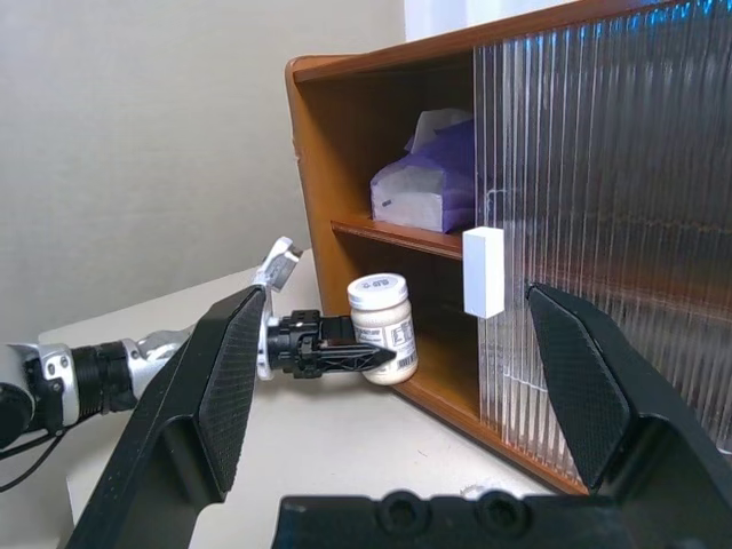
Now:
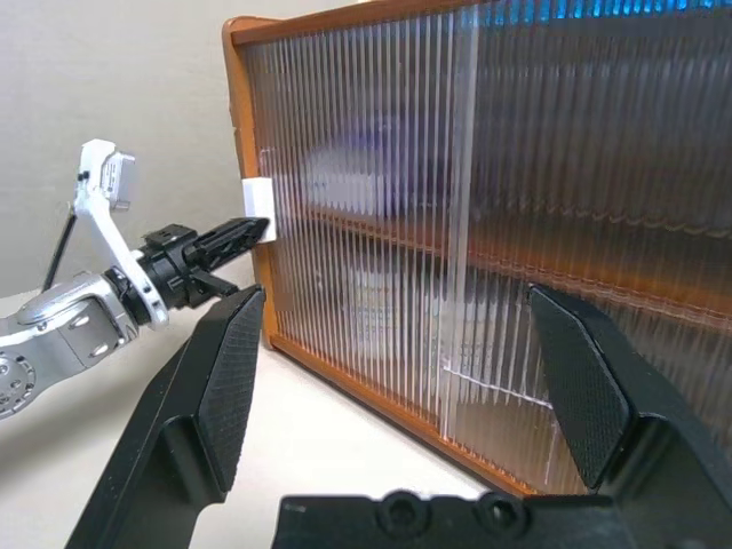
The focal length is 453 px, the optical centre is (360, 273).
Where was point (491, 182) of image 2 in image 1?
[543, 196]
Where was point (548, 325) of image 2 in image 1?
on the gripper
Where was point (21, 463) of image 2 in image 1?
hidden
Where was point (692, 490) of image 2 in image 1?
on the gripper
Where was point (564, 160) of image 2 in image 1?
[613, 173]
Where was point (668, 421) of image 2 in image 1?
on the gripper
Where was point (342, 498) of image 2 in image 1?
on the gripper
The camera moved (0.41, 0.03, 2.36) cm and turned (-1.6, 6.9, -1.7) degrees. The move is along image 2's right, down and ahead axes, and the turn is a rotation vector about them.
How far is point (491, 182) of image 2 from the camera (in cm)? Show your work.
Same point in image 1: (543, 196)
Lens distortion: small
Without the rotation = (543, 196) rotated by (1.6, -6.9, 1.7) degrees = (485, 191)
Disparity in y = 191 - 182 = 9 px, too small to triangulate
Depth by eye ≈ 23.6 cm
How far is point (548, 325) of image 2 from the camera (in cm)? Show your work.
Same point in image 1: it moves with the camera, so can't triangulate
Depth by eye ≈ 9.9 cm
